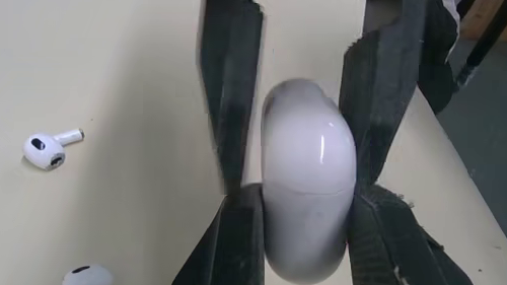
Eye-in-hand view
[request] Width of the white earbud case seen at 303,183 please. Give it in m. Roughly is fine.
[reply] ~0.02 meters
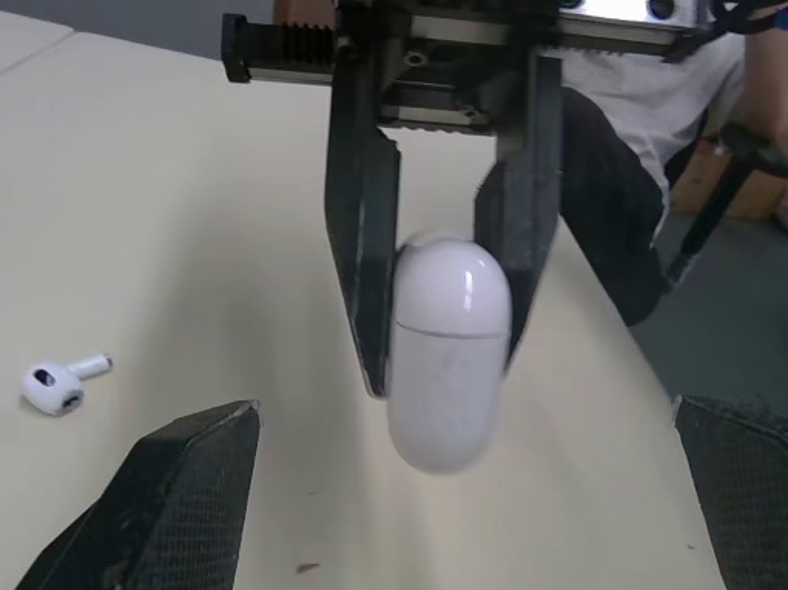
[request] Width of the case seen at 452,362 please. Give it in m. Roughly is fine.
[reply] ~0.02 meters
